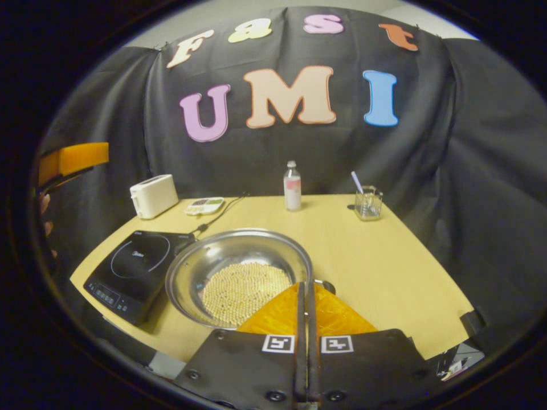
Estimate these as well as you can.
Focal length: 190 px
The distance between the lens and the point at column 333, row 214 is 0.62 m.
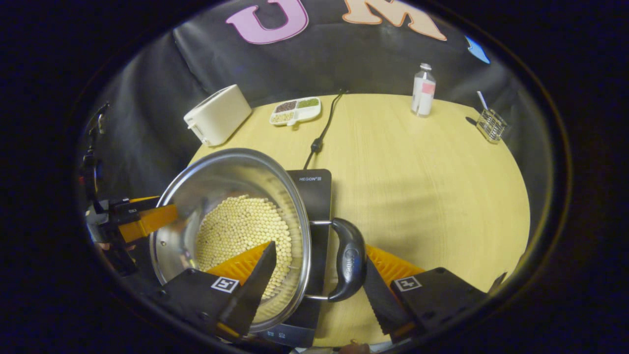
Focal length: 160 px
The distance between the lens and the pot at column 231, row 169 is 0.19 m.
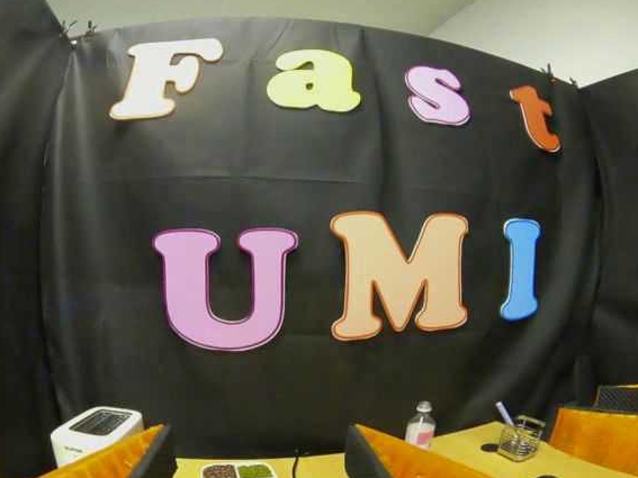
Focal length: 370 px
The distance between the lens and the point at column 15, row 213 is 0.58 m.
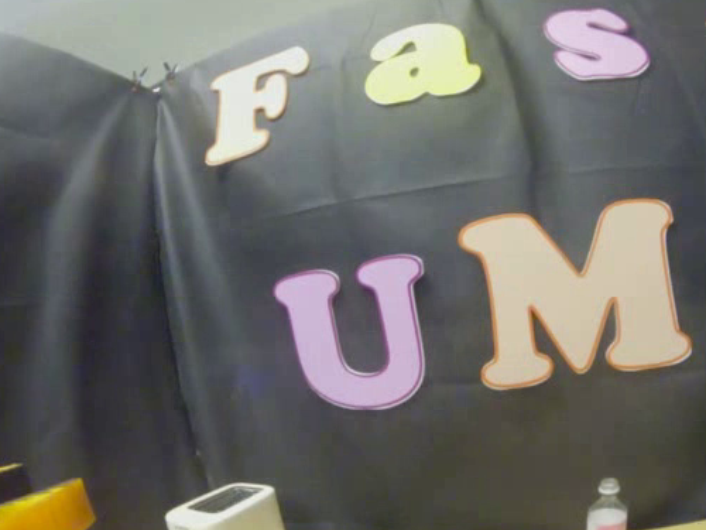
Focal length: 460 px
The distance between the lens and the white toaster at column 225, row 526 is 0.58 m.
